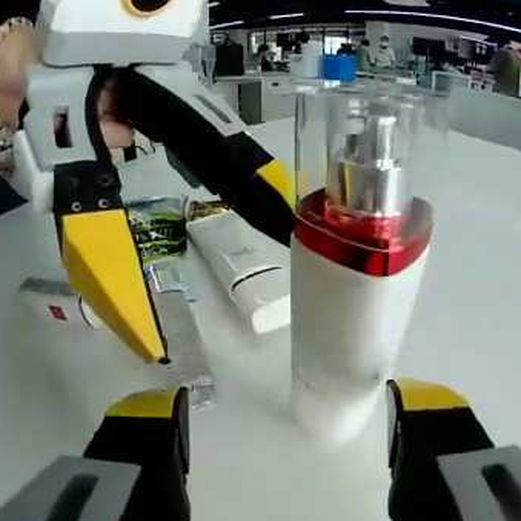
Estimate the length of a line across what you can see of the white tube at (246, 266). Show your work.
Actual span ≈ 4.0 cm
Endpoints: (222, 285), (264, 253)
Span in the image = √((264 - 222)² + (285 - 253)²) = 53 px
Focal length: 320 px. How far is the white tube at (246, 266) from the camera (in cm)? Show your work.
Depth = focal length · actual span / span in the image = 320 · 4.0 / 53 = 24.2 cm
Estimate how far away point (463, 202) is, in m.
0.413
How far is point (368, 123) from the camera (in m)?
0.076
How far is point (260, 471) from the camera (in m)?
0.134
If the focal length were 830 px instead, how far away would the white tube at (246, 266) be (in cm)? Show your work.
Depth = focal length · actual span / span in the image = 830 · 4.0 / 53 = 62.6 cm
